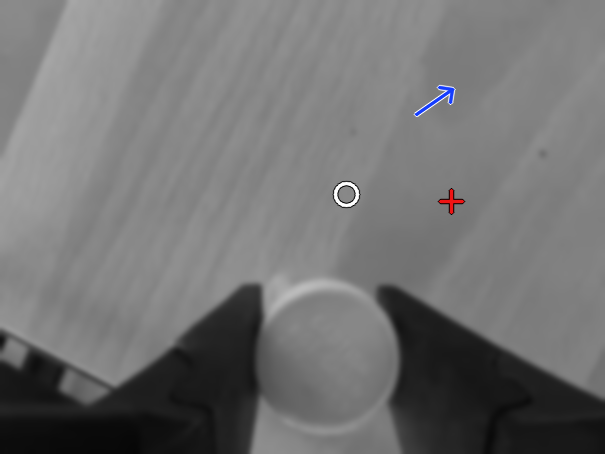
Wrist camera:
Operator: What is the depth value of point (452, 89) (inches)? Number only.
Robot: 5.9
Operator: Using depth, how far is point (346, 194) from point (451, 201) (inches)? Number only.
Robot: 1.2
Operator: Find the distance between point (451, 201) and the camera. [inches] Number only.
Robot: 5.9
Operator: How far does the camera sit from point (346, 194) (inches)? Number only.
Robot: 6.0
